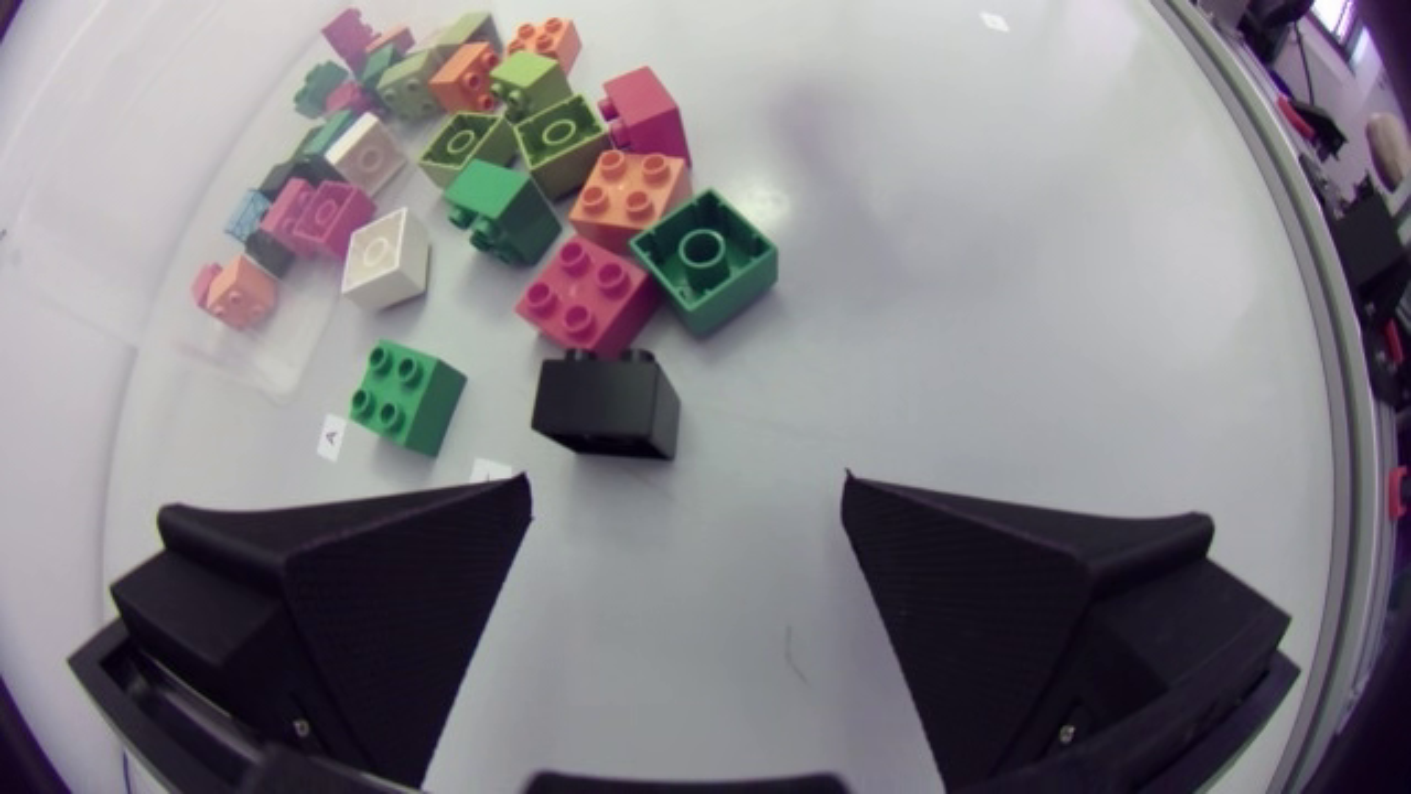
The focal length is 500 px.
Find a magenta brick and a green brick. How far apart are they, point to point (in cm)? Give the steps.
Magenta brick: pixel (589, 301), depth: about 14.5 cm
Green brick: pixel (702, 252), depth: about 15.0 cm
Gap in the image plane: about 3.7 cm
Depth gap = 15.0 - 14.5 = 0.5 cm
Straight-line distance = sqrt(gap in the image plane^2 + depth gap^2) = sqrt(3.7^2 + 0.5^2) = 3.7 cm
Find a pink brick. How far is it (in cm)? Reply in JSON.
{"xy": [340, 210], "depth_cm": 17.8}
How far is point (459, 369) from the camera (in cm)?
16.7
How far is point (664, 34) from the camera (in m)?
0.222
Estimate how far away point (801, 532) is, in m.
0.130
